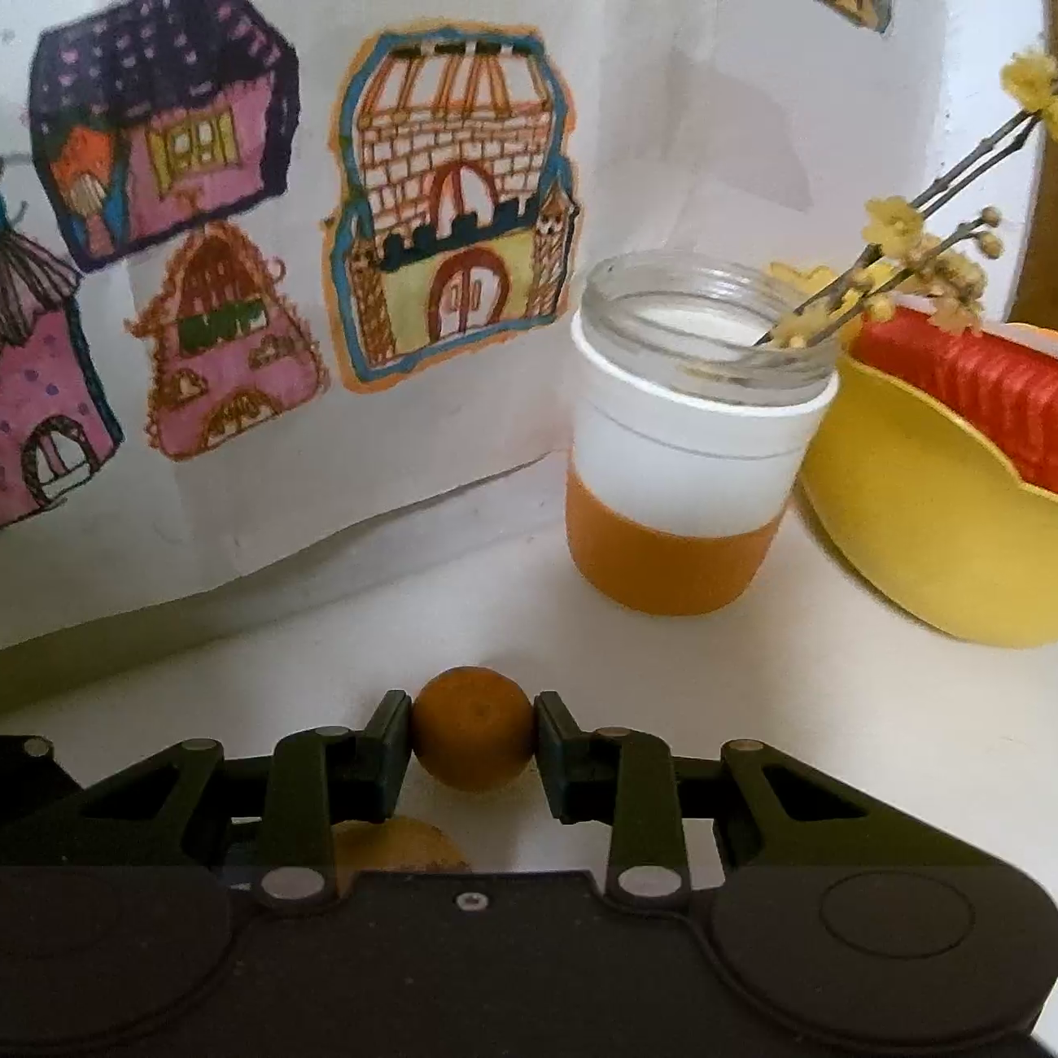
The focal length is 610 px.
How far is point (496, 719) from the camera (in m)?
0.133
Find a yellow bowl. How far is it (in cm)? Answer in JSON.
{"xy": [987, 556], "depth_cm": 14.3}
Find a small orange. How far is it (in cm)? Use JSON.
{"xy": [472, 718], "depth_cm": 13.3}
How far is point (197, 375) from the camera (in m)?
0.135
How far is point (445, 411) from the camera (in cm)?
18.7
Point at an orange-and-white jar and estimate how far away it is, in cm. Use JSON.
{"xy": [693, 424], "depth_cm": 15.0}
